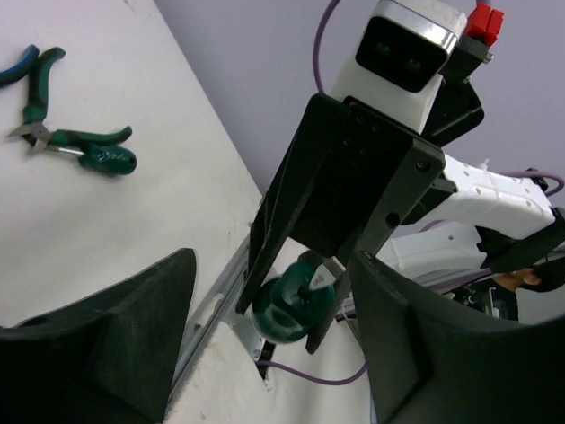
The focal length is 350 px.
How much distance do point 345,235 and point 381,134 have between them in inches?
2.73

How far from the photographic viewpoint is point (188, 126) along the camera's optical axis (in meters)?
0.610

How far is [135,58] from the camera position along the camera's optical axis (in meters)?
0.542

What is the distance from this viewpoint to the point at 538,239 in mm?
414

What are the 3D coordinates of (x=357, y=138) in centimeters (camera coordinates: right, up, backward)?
(4.2, 4.1, -19.6)

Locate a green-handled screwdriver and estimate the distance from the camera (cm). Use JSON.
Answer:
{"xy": [98, 154], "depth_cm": 37.3}

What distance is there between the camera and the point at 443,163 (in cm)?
17.9

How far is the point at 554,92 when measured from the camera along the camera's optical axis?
0.633 metres

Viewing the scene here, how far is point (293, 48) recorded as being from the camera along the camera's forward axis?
69.8cm

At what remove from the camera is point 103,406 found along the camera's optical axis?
0.247 feet

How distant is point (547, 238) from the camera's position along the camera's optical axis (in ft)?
1.340

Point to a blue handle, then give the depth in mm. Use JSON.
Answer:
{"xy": [13, 69], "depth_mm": 332}

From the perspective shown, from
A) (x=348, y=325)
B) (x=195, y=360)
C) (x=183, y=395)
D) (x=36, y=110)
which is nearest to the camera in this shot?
(x=36, y=110)

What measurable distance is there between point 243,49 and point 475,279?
2.136ft

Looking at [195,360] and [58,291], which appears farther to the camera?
[195,360]

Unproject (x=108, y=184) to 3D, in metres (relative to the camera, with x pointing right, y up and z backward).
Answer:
(-0.199, 0.031, -0.401)

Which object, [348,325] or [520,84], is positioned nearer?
[520,84]

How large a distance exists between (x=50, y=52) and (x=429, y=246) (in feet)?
1.696

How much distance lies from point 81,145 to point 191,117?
28.1 cm
